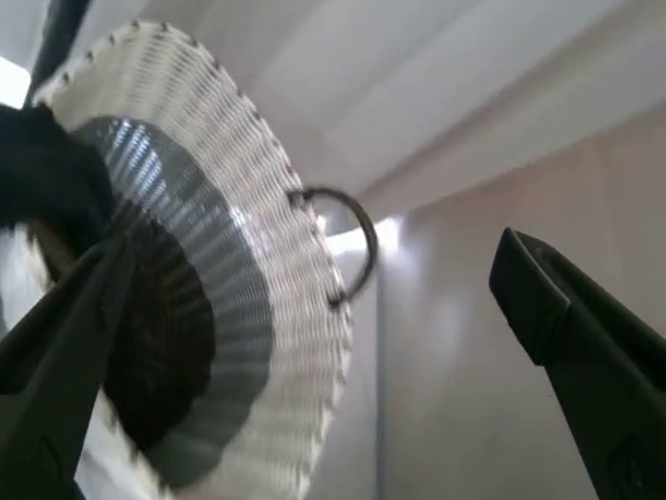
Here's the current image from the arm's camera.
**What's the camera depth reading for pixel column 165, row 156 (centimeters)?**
63.9 cm

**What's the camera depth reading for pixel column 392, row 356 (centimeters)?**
120.4 cm

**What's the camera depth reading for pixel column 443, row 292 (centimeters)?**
116.0 cm

